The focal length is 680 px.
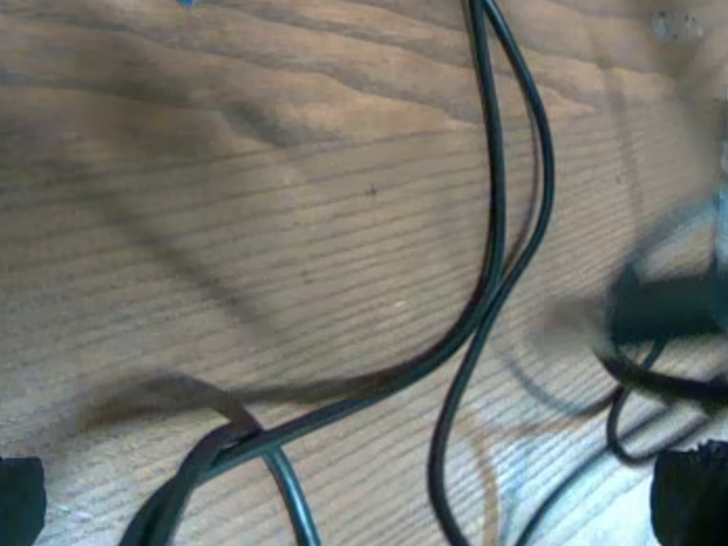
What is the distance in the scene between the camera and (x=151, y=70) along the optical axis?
0.523ft

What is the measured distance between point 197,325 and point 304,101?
0.237 ft

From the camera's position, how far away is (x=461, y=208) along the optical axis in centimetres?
24.2

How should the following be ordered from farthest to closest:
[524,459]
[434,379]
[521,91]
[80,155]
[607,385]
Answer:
[607,385], [521,91], [524,459], [434,379], [80,155]

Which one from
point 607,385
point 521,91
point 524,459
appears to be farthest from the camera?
point 607,385

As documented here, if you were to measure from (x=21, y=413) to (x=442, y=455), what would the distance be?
13.3 centimetres

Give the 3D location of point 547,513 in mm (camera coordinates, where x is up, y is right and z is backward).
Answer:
(-92, 70, -264)

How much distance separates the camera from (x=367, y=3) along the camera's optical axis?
216mm

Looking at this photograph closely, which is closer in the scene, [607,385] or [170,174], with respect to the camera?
[170,174]

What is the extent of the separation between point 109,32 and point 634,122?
0.949 ft

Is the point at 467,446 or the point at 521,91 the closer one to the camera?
the point at 467,446

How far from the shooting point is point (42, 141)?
140mm

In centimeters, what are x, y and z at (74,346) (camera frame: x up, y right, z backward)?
(-1.5, -6.1, -14.2)

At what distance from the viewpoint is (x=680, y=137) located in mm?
404

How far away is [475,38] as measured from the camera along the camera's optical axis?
0.840 feet

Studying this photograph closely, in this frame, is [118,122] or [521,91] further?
[521,91]

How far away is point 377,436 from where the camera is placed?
0.667 ft

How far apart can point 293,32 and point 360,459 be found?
124mm

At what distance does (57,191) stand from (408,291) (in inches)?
4.45

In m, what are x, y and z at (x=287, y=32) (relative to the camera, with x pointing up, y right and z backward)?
(0.069, -0.022, -0.191)

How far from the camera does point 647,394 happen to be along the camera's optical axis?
1.108 feet

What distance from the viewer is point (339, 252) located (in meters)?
0.199
